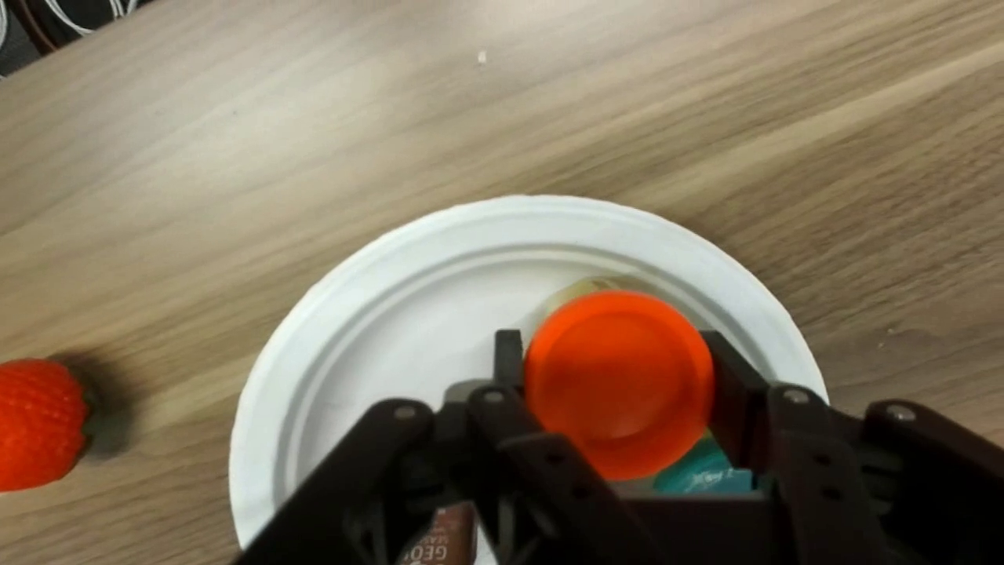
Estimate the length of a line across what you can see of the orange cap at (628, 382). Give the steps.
Actual span ≈ 5.0 cm
Endpoints: (550, 315), (696, 442)
Apparent span = √((696 - 550)² + (442 - 315)²) = 194 px
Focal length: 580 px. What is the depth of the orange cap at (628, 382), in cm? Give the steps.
Distance = focal length × actual span / apparent span = 580 × 5.0 / 194 = 14.9 cm
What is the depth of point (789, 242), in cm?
20.7
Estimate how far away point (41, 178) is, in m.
0.199
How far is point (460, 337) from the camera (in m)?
0.212
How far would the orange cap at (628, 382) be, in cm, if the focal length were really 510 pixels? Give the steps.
Distance = focal length × actual span / apparent span = 510 × 5.0 / 194 = 13.1 cm
